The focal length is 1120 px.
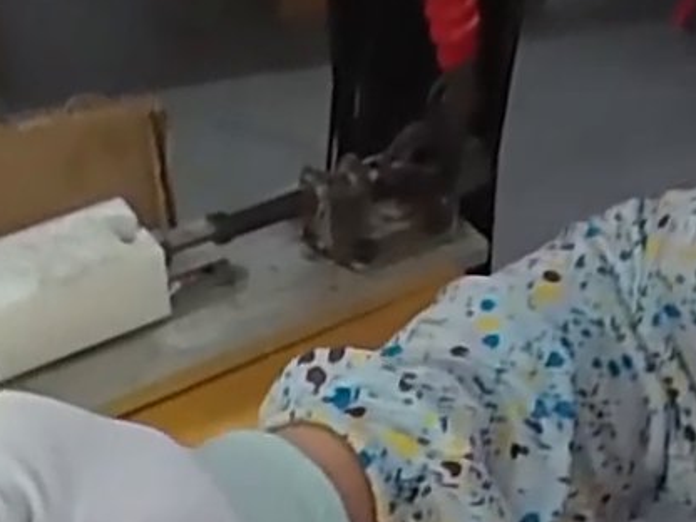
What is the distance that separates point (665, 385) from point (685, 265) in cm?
4.3

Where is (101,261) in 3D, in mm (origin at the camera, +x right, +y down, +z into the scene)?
(-89, 0, 398)

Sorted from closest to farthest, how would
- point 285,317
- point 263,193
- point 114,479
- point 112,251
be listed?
point 114,479, point 112,251, point 285,317, point 263,193

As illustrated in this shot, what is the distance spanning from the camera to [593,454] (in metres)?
0.34

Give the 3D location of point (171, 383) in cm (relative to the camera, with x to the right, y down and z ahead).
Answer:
(-6.7, 4.6, 41.8)

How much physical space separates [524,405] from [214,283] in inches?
6.54

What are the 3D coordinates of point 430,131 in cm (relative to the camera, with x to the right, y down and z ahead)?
(3.5, -5.4, 47.3)

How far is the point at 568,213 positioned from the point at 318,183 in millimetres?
1618

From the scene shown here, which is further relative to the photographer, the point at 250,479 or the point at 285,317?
the point at 285,317

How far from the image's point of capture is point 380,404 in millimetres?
286

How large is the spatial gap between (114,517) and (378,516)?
8.2 centimetres

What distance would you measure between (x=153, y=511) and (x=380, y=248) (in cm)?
25.9

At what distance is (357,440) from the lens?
27.6 cm

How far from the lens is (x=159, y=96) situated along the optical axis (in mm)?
1770

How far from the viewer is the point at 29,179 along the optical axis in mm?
479

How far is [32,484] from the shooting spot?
0.674ft

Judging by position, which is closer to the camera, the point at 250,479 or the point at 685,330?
the point at 250,479

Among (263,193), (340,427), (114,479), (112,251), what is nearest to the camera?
(114,479)

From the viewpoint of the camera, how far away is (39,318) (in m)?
0.39

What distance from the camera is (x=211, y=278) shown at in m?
0.45

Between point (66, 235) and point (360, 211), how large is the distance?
4.91 inches

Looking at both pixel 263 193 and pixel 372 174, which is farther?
pixel 263 193

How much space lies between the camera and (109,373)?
40.8cm
